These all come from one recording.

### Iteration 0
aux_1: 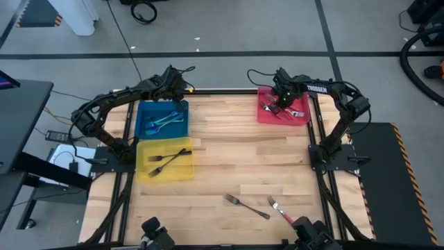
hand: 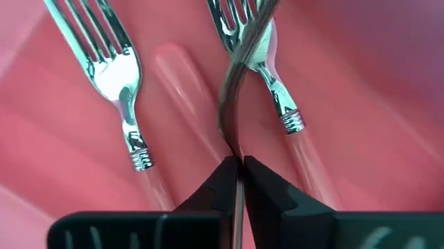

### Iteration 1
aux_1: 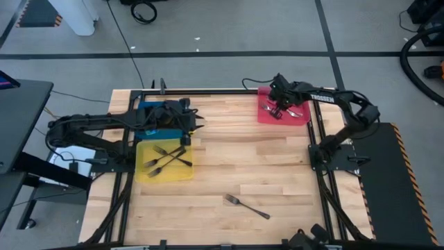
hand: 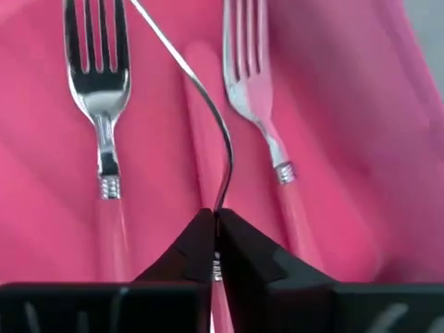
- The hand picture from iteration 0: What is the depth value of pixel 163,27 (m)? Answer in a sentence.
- Pixel 163,27 sits about 0.107 m away.
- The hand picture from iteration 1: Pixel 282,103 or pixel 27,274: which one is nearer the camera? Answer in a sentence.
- Pixel 27,274 is the nearer one.
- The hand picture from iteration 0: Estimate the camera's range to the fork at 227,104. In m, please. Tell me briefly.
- Estimated at 0.109 m.
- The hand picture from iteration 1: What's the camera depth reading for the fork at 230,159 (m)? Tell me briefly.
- Around 0.154 m.
